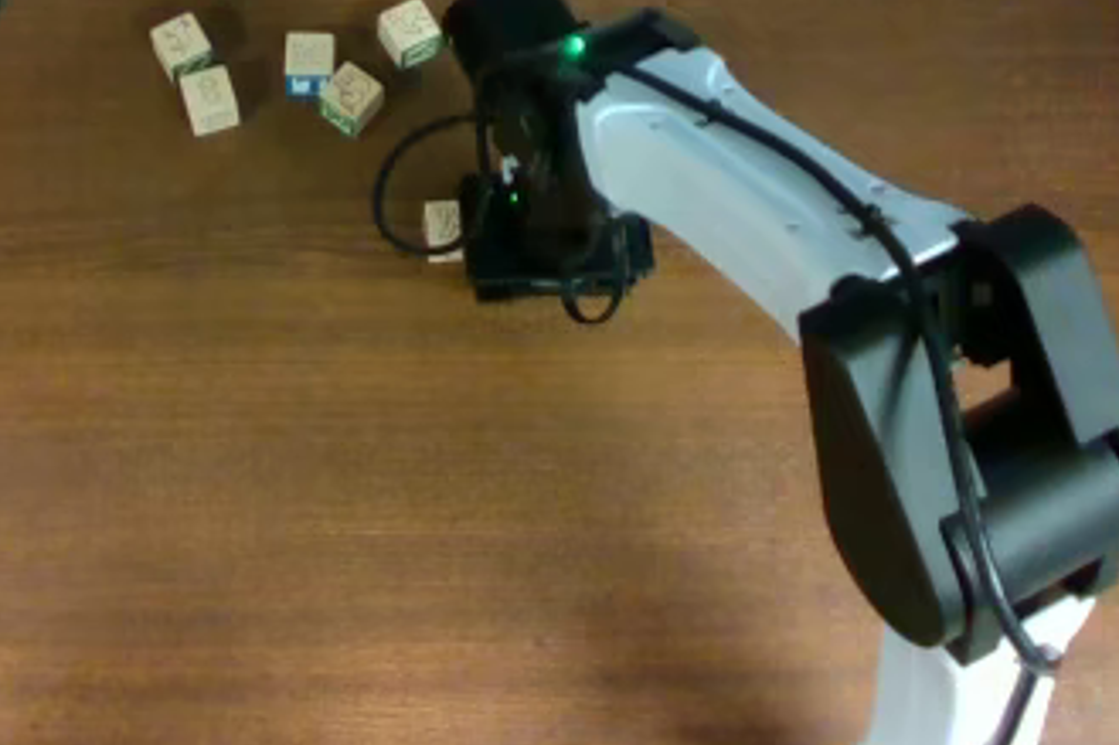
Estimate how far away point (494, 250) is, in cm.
83.6
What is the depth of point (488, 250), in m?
0.835
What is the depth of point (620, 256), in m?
0.836
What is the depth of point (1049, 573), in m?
0.504
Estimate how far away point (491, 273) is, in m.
0.830
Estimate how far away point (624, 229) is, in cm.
84.3
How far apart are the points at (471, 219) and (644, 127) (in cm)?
22.8
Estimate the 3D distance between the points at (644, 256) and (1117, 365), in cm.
34.6
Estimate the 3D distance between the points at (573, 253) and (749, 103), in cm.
20.7
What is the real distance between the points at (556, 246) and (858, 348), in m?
0.321
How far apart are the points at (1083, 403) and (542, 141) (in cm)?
25.1
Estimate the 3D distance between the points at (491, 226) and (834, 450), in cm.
33.8
